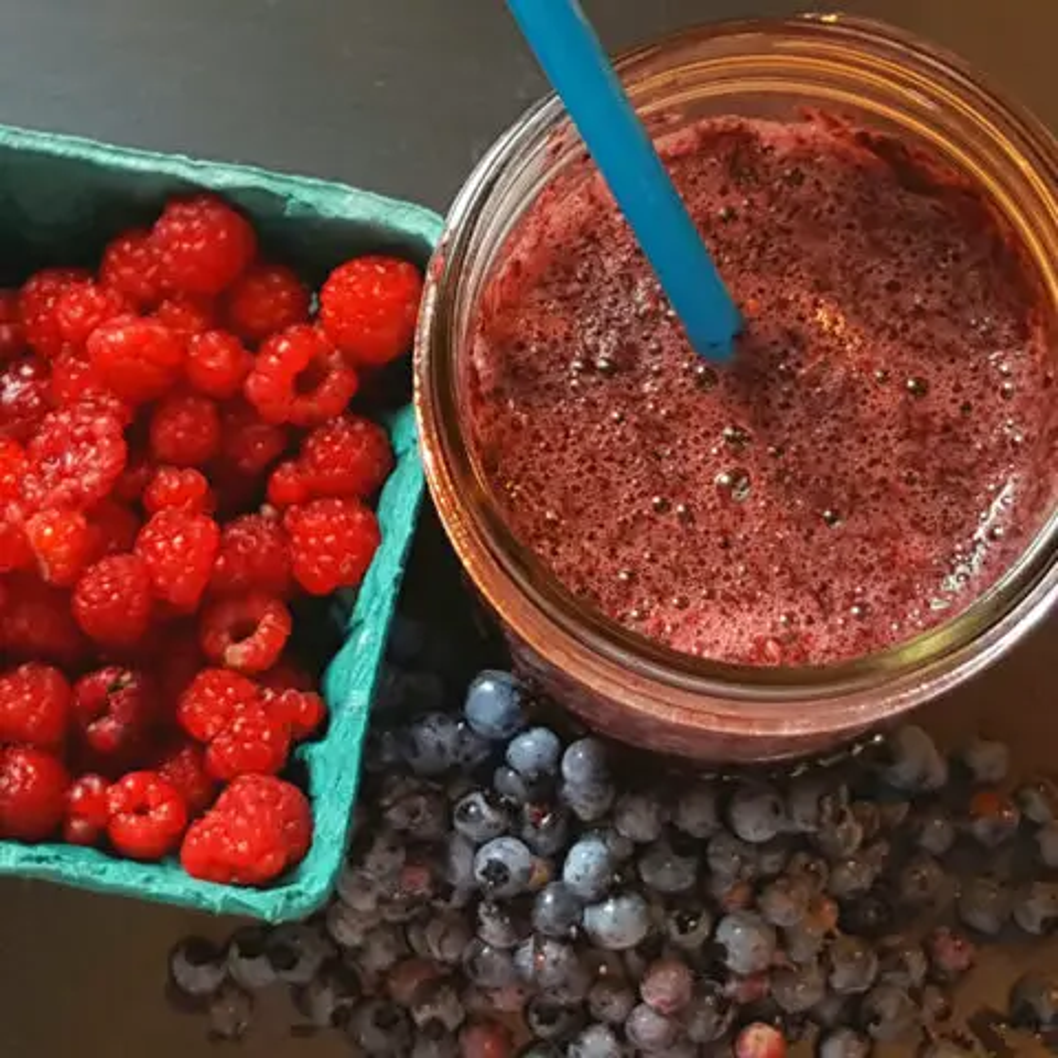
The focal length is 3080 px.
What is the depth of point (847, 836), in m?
0.515
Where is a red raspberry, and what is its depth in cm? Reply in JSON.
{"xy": [250, 834], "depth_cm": 47.7}
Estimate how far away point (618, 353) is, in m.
0.483
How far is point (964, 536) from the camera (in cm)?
47.9
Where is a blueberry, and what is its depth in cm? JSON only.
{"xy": [618, 922], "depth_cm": 50.6}
